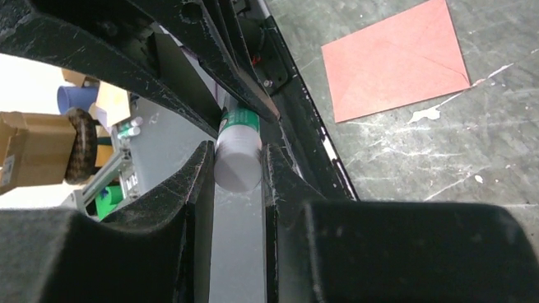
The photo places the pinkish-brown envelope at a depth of 42.6 centimetres.
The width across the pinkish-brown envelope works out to 10.7 centimetres.
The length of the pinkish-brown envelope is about 16.0 centimetres.
